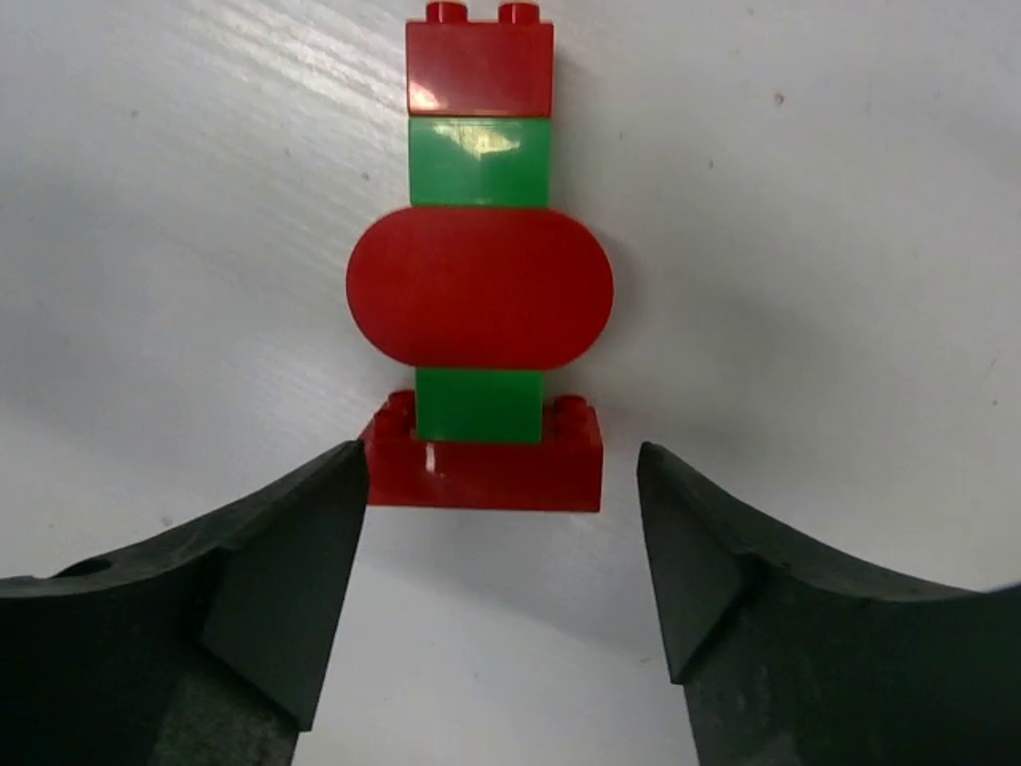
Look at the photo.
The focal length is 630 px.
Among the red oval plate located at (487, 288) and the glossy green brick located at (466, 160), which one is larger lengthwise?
The red oval plate, by longest dimension.
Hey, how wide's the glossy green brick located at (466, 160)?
Best guess: 0.7 inches.
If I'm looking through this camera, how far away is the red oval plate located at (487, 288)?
5.7 inches.
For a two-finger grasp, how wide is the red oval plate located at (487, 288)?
Around 1.5 inches across.
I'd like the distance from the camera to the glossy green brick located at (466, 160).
Its depth is about 5.5 inches.
